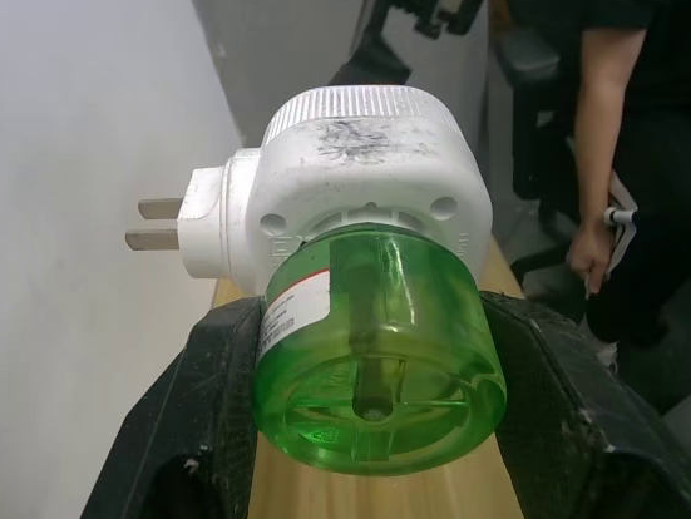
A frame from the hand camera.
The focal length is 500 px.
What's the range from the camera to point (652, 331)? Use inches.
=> 37.3 inches
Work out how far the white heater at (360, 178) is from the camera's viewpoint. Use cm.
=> 8.9 centimetres
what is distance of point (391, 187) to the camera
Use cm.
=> 9.0 centimetres
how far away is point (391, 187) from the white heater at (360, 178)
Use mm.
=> 6 millimetres
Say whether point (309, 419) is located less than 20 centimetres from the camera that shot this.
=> Yes
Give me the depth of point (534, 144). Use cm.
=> 88.4 centimetres
